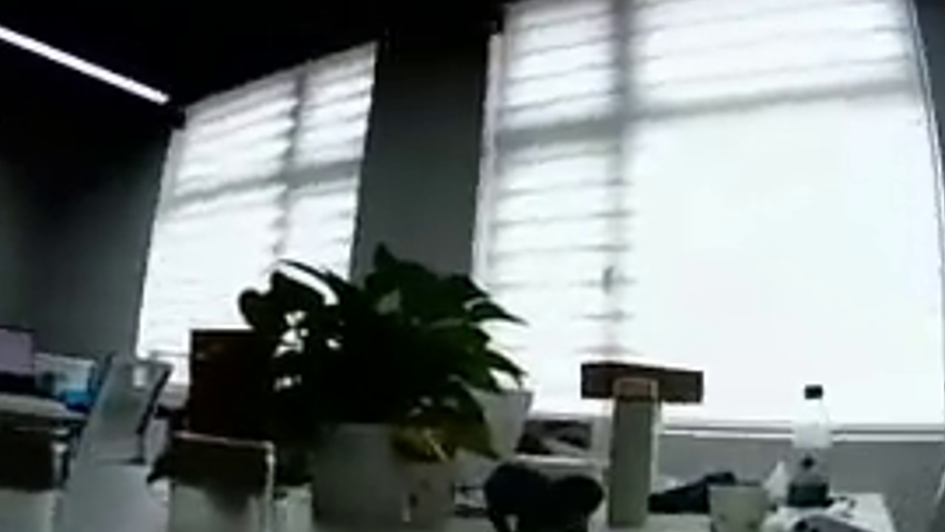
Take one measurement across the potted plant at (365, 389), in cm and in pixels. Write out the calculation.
Physical span ≈ 30.8 cm
Opposite edges: (275, 414), (498, 353)
Span in pixels = sqrt((498 - 275)^2 + (414 - 353)^2) = 231 px
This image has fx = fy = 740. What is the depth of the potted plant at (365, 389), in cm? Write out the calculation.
Depth = focal length * physical span / span in pixels = 740 * 30.8 / 231 = 98.7 cm
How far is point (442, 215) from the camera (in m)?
2.93
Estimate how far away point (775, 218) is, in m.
2.25
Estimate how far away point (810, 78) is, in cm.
224.1
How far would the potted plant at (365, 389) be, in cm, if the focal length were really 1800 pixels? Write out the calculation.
Depth = focal length * physical span / span in pixels = 1800 * 30.8 / 231 = 240.0 cm
